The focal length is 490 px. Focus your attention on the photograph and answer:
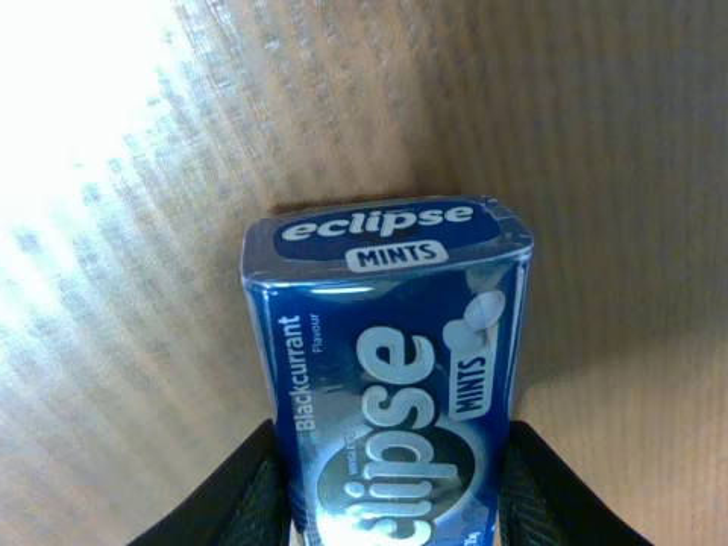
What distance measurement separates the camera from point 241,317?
3.53 inches

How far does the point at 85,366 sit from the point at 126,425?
1.5cm

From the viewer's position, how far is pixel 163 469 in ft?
0.342

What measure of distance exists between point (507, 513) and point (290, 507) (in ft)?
0.123

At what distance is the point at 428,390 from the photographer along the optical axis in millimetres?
72

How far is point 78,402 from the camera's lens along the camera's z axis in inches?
3.66

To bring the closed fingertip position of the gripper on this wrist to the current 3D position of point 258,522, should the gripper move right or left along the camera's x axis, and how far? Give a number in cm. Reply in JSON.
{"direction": "left", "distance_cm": 2.0}

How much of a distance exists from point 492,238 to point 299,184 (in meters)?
0.032

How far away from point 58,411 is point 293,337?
0.056 meters

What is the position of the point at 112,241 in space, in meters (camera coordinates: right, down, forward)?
(-0.039, -0.005, 0.079)

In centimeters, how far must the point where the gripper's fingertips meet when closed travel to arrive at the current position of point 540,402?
4.1

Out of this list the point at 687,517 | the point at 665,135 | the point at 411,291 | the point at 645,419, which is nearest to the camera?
the point at 411,291

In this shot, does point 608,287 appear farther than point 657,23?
Yes

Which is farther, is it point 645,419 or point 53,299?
point 645,419

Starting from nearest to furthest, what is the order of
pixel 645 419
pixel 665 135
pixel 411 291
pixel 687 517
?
pixel 411 291 → pixel 665 135 → pixel 645 419 → pixel 687 517

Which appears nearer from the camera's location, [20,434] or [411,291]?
[411,291]

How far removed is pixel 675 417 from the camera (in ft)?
0.406

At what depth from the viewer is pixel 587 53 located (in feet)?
0.251

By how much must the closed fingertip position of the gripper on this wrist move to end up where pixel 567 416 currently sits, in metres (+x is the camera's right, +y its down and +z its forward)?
(0.045, 0.001, 0.022)

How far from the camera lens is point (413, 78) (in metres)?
0.074

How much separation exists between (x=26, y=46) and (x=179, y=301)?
0.137 ft

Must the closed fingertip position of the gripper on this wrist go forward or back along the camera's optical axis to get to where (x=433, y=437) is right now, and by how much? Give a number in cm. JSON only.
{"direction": "back", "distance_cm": 1.9}

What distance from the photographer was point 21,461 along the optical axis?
0.098 metres

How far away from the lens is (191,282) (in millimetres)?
85

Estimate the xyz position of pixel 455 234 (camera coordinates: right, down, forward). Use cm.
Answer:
(1.3, -0.6, 7.0)

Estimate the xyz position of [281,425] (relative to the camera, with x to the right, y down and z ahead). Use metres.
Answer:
(-0.013, 0.023, 0.076)

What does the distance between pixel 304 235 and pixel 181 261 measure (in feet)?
0.076
